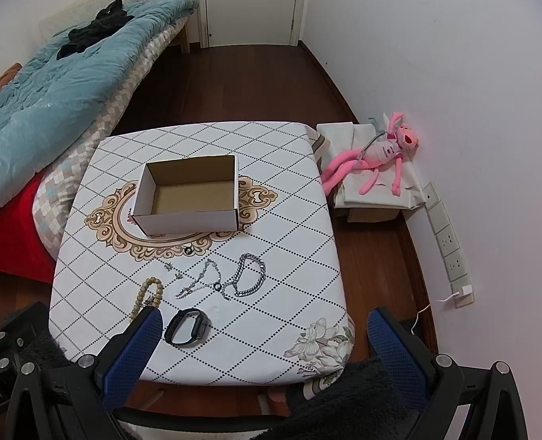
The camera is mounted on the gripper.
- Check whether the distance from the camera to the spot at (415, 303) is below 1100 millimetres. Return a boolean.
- true
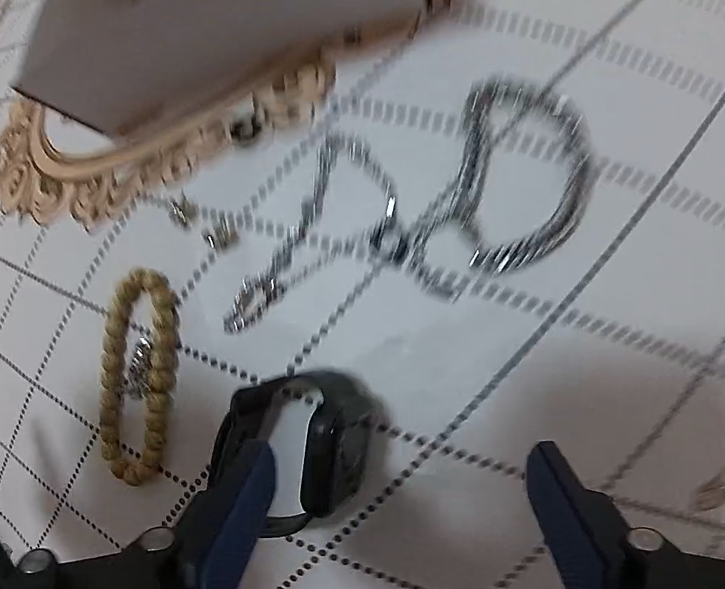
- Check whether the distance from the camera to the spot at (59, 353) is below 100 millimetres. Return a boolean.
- false
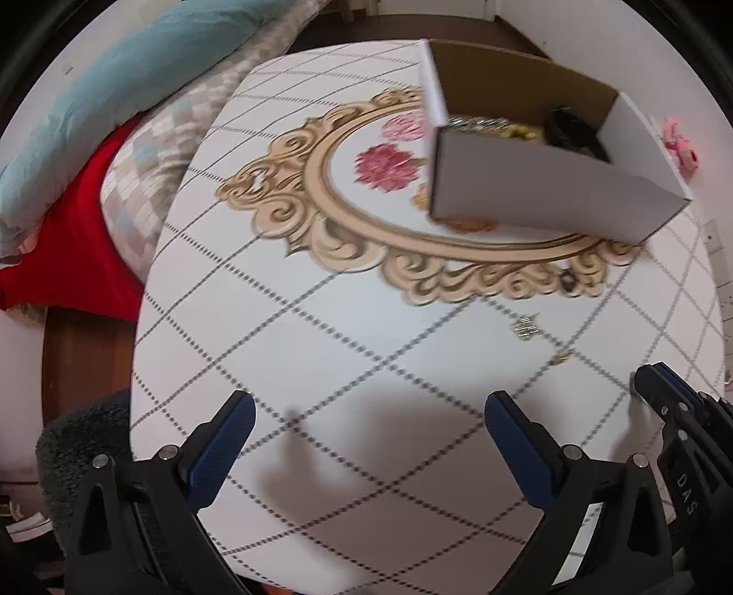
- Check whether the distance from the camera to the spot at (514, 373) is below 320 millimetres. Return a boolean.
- true
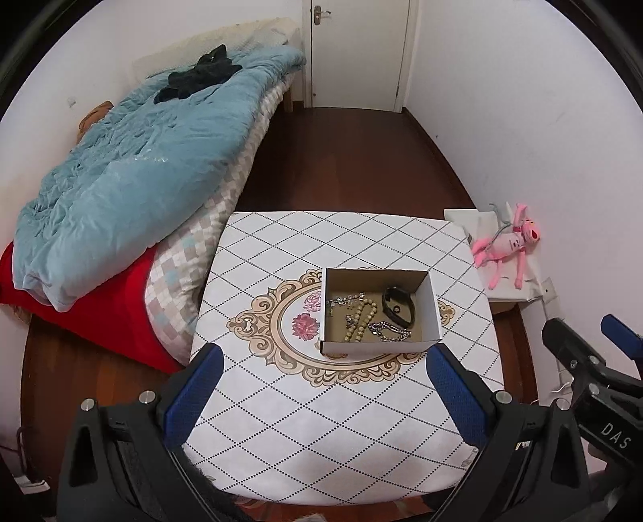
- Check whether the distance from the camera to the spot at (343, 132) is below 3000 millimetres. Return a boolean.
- true
